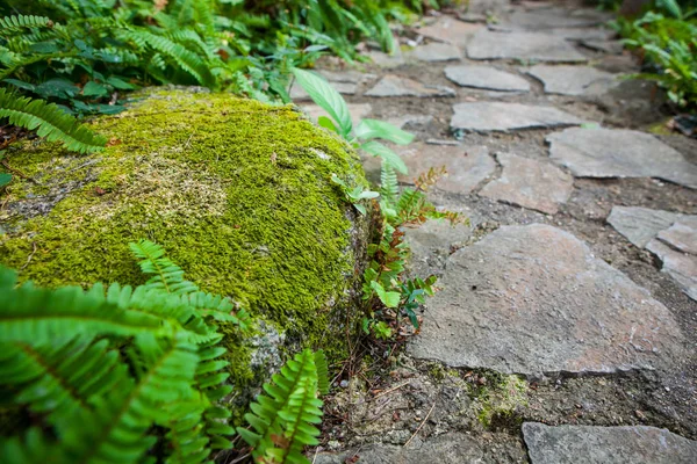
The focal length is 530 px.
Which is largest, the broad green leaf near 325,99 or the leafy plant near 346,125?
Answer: bigger is the leafy plant
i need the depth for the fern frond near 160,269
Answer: Around 70.4 cm.
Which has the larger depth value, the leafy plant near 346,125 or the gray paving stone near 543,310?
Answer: The farther one is the leafy plant.
